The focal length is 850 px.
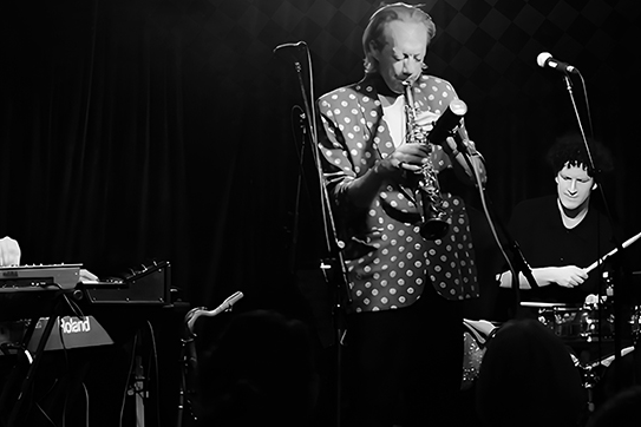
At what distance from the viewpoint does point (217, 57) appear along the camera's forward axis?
399 cm

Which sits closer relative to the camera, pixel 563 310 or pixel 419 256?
pixel 419 256

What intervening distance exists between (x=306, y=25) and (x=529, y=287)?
1.57 metres

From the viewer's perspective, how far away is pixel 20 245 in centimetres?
404

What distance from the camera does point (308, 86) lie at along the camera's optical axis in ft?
13.0

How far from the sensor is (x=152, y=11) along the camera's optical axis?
13.1ft

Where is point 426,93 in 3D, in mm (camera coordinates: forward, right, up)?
(3410, 426, 481)

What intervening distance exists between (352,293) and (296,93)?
117cm

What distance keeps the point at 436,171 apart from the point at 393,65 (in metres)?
0.46

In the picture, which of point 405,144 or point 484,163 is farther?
point 484,163

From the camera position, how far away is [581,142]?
3.85m

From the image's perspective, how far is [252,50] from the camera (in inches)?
156

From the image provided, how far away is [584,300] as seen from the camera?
149 inches

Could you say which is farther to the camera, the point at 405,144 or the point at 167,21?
the point at 167,21

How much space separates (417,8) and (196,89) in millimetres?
1130

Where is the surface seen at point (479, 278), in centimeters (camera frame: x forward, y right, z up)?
(383, 71, -29)

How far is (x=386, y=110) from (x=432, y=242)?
59cm

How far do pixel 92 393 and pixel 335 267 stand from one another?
1604mm

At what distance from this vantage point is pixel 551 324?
373 cm

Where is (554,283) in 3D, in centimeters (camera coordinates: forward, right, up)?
(383, 103, -31)

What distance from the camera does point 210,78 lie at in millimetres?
3988
